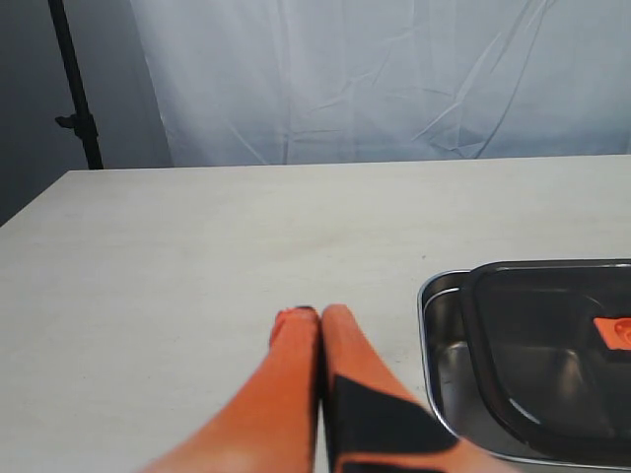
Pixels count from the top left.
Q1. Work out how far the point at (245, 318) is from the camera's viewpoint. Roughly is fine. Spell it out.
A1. forty-two centimetres

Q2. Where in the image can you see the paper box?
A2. no paper box in view

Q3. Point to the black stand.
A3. (78, 89)

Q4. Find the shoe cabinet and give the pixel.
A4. no shoe cabinet in this image

